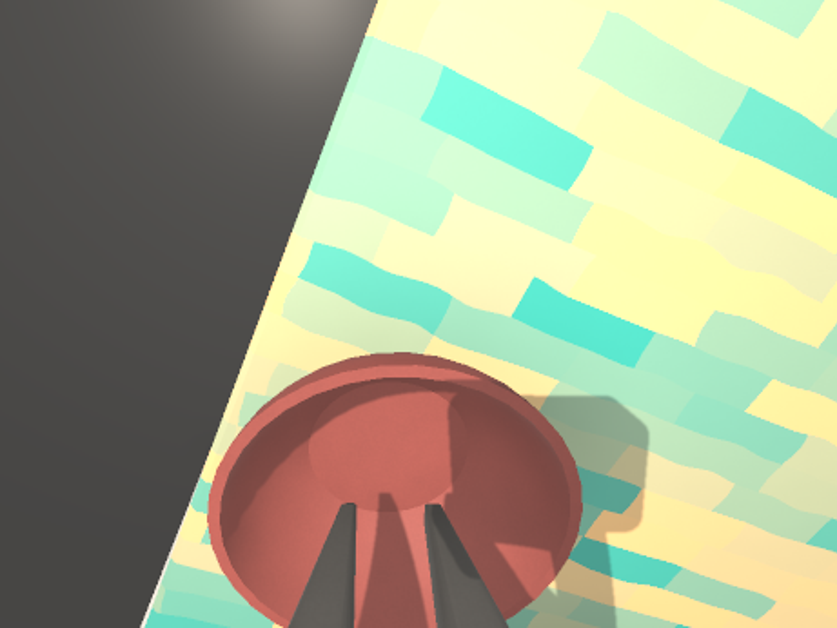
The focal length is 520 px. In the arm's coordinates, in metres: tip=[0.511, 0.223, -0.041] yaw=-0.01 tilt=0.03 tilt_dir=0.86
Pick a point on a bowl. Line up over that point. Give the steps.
Bowl: at (391, 481)
Going straight down, the gripper lands at: (383, 434)
Error right in the picture ≈ 0.002 m
Error up in the picture ≈ -0.018 m
Picture right, in the arm's axes = (cos(yaw), sin(yaw)) = (cos(-0.01), sin(-0.01)) = (1.000, -0.010)
Picture up, in the arm's axes = (-sin(yaw), cos(yaw)) = (0.010, 1.000)
Move = error right × picture right + error up × picture up = 0.002 × (1.000, -0.010) + (-0.018) × (0.010, 1.000) = (0.002, -0.018) m
Goal = tip + move = (0.511, 0.223) + (0.002, -0.018) = (0.513, 0.205) m
Distance to move = √(0.002² + (-0.018)²) = 0.018 m
Lined up before moving (within 0.02 m)? 0.018 < 0.02, so yes
